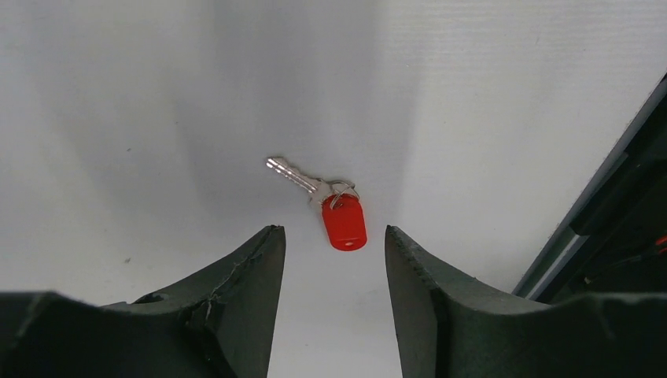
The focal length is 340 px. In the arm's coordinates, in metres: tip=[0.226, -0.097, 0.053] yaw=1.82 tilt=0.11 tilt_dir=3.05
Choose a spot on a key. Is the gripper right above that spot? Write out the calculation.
Key: at (334, 197)
Going straight down, the gripper lands at: (332, 176)
Error right in the picture ≈ 0.001 m
Error up in the picture ≈ -0.012 m
Picture right, in the arm's axes = (cos(yaw), sin(yaw)) = (cos(1.82), sin(1.82)) = (-0.247, 0.969)
Picture up, in the arm's axes = (-sin(yaw), cos(yaw)) = (-0.969, -0.247)
Move = error right × picture right + error up × picture up = 0.001 × (-0.247, 0.969) + (-0.012) × (-0.969, -0.247) = (0.011, 0.004) m
New position = tip + move = (0.226, -0.097) + (0.011, 0.004) = (0.237, -0.093) m
Length of the move = √(0.011² + 0.004²) = 0.012 m
Lined up (within 0.02 m)? 0.012 < 0.02, so yes
